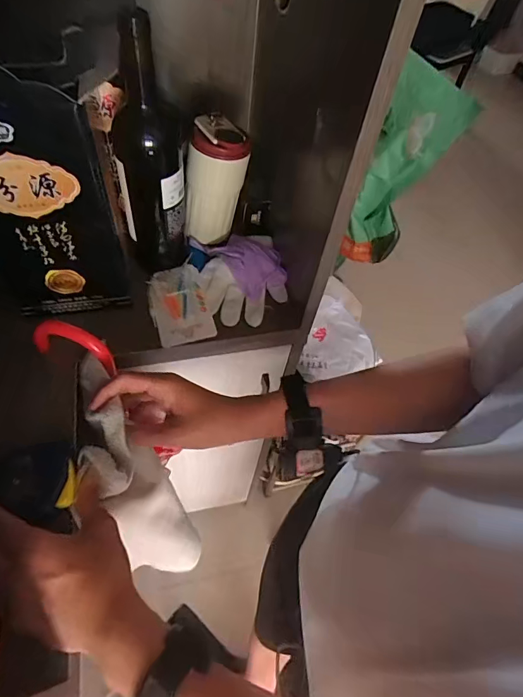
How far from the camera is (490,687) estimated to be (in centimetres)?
25.4

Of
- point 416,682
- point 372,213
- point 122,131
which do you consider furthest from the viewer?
point 122,131

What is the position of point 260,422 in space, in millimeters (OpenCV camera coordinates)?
(-2, 72, 424)

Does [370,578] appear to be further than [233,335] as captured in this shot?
No

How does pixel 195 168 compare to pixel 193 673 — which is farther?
pixel 195 168

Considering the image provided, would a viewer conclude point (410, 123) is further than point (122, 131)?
No

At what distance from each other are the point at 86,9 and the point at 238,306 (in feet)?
1.223

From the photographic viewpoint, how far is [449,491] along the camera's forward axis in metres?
0.334

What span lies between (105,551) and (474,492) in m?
0.292

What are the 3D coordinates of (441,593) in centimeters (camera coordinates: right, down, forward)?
(11.9, 16.2, 30.2)

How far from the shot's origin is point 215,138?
46.5 centimetres

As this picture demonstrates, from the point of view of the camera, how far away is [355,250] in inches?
17.00

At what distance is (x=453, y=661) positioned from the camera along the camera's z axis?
27.9cm

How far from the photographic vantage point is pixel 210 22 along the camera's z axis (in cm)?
46.7

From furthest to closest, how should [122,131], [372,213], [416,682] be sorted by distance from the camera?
1. [122,131]
2. [372,213]
3. [416,682]

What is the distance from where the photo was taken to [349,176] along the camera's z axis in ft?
1.127

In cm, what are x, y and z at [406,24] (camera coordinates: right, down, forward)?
(9.3, -21.0, 25.4)

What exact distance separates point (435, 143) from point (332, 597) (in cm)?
39.2

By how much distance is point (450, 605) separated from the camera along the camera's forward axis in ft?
0.957

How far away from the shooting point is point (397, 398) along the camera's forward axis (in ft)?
1.360

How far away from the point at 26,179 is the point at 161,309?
0.216m

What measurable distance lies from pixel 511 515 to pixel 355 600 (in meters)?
0.160

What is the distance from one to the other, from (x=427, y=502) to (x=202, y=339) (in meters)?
0.291
